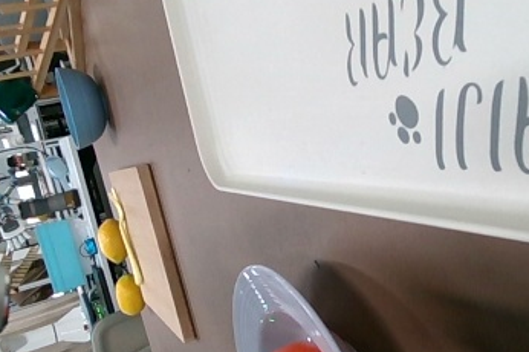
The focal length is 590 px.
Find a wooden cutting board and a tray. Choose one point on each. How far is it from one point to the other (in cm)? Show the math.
Wooden cutting board: pixel (165, 294), depth ≈ 81.6 cm
Tray: pixel (402, 11), depth ≈ 21.4 cm
Difference across the image ≈ 33.8 cm
Depth difference = 81.6 − 21.4 = 60.2 cm
Straight-line distance = √(difference across the image² + depth difference²) = √(33.8² + 60.2²) = 69.0 cm
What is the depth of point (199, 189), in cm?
56.1
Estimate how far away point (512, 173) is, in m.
0.187
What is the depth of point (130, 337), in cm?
178.3
